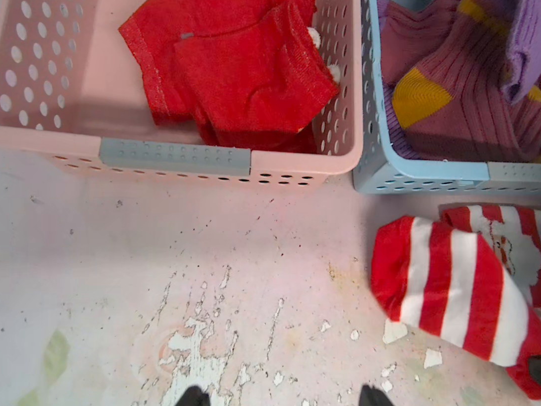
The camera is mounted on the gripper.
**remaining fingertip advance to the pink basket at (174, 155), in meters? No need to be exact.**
0.11m

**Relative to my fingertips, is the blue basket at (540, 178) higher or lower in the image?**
higher

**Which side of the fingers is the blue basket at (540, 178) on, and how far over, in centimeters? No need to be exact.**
16cm to the right

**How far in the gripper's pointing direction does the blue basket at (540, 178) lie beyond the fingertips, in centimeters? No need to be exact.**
13cm

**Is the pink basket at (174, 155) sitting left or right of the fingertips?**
left

